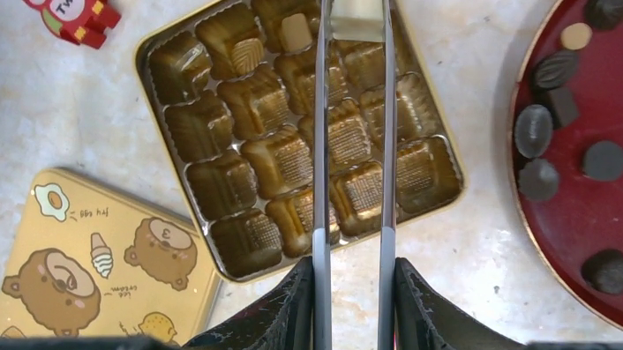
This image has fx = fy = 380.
### Let's figure out how wide the chocolate at 534,123 is.
Options: 15 mm | 46 mm | 26 mm
26 mm

### which one closer to camera, the yellow lid at 110,277 or the chocolate at 534,123?
Options: the chocolate | the yellow lid
the chocolate

